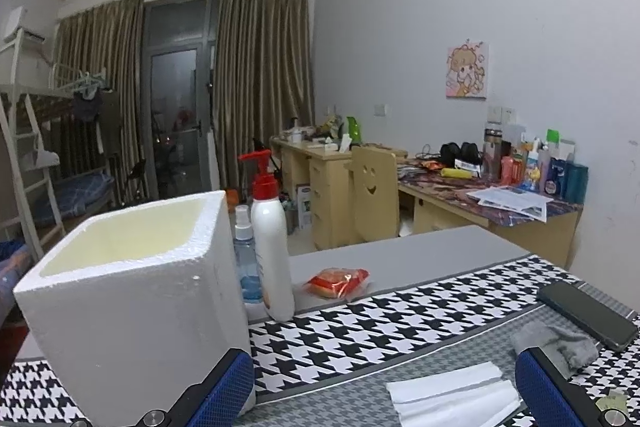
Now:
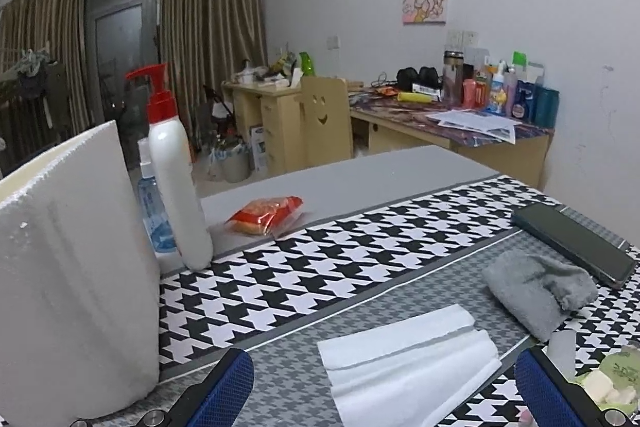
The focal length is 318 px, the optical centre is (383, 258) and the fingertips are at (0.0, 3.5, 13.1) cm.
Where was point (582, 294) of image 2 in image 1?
[585, 356]
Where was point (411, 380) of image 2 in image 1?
[455, 411]
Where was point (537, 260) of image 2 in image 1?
[553, 330]
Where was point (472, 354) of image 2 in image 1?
[499, 396]
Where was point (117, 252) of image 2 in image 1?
[234, 301]
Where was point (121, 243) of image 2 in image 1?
[235, 294]
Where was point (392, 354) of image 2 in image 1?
[441, 394]
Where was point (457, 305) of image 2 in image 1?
[490, 362]
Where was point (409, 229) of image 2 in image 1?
[454, 302]
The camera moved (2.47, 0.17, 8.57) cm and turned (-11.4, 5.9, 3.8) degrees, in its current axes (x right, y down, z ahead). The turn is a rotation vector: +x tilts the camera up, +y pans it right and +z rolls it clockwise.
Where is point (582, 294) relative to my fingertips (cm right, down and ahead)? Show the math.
Match in image 1: (585, 356)
Lens distortion: too large to triangulate
Depth ≈ 21.6 cm
Right of the camera ≈ 15.9 cm
Down from the camera ≈ 2.9 cm
Offset = (right, down, depth) − fingertips = (15.9, 2.9, 21.6) − (0.0, 3.5, 13.1) = (15.9, -0.6, 8.5) cm
Between the fingers? no
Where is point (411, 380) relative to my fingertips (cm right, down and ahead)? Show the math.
Match in image 1: (455, 411)
Lens distortion: too large to triangulate
Depth ≈ 18.1 cm
Right of the camera ≈ 1.7 cm
Down from the camera ≈ 7.4 cm
Offset = (right, down, depth) − fingertips = (1.7, 7.4, 18.1) − (0.0, 3.5, 13.1) = (1.7, 3.9, 5.0) cm
Between the fingers? no
